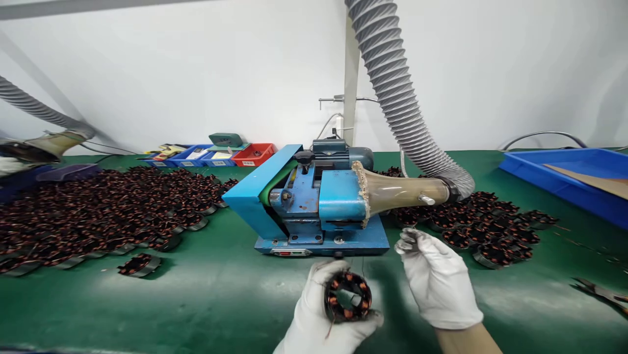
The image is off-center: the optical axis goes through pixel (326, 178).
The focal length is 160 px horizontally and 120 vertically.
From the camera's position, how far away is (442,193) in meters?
0.29

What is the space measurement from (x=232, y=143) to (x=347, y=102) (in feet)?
1.91

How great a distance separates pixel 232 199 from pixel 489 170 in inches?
34.93

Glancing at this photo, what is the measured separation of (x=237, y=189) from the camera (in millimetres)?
227

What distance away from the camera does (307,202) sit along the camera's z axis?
26.8cm

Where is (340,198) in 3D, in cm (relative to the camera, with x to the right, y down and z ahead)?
(2.2, 4.3, 24.9)

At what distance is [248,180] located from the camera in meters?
0.25

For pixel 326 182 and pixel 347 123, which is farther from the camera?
pixel 347 123

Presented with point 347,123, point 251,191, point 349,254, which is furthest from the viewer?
point 347,123

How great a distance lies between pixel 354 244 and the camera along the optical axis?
1.036 ft

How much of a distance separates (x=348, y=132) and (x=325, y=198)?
493 mm

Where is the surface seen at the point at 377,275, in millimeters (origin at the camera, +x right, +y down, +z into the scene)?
(131, 332, 401)

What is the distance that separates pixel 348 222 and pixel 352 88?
549 millimetres

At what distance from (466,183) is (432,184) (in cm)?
6.5

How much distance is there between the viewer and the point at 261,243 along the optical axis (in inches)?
12.74

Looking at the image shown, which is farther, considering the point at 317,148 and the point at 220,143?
the point at 220,143

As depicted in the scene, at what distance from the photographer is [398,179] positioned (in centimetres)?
29.9

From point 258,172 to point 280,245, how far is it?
0.20m

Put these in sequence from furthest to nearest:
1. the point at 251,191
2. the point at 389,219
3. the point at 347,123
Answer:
the point at 347,123
the point at 389,219
the point at 251,191

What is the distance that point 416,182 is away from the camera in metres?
0.30

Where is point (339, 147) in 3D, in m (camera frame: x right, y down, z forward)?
(0.035, -0.115, 0.443)

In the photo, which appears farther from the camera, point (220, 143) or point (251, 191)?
point (220, 143)

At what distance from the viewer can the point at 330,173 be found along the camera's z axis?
0.33m
